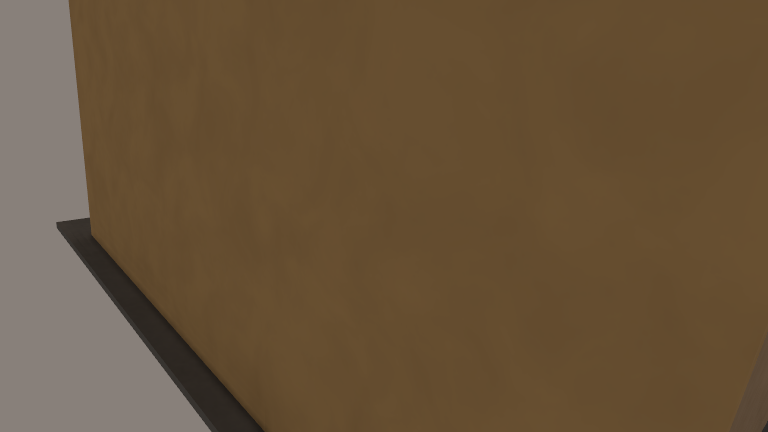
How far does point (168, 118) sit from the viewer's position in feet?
7.862

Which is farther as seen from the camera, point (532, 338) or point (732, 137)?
point (532, 338)

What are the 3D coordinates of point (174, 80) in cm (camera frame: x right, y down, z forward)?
(-93.3, -60.3, 227.6)

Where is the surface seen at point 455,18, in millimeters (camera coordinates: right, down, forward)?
(155, -428, 1107)

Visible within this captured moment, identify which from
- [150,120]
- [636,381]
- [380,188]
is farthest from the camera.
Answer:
[150,120]

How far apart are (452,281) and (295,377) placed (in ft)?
3.023

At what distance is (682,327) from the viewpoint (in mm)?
863

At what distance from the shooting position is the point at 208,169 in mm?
2157

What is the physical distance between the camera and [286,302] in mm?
1843

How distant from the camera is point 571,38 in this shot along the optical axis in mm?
926

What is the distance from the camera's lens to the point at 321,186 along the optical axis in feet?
5.157

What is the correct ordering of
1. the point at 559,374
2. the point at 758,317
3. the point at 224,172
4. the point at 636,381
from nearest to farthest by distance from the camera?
the point at 758,317, the point at 636,381, the point at 559,374, the point at 224,172

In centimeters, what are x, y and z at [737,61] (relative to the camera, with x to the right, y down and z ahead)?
(51.9, -22.7, 75.0)

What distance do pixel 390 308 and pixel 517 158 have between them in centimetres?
58.6

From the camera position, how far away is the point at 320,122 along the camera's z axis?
1.525m

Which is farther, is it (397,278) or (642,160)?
(397,278)

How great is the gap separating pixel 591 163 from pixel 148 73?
226.7cm

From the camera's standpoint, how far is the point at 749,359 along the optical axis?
2.616 feet

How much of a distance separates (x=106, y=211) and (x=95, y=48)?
106.1 cm

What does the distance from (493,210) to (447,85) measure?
0.985 feet

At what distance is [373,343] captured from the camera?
1501mm

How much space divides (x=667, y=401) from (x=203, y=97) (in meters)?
1.895
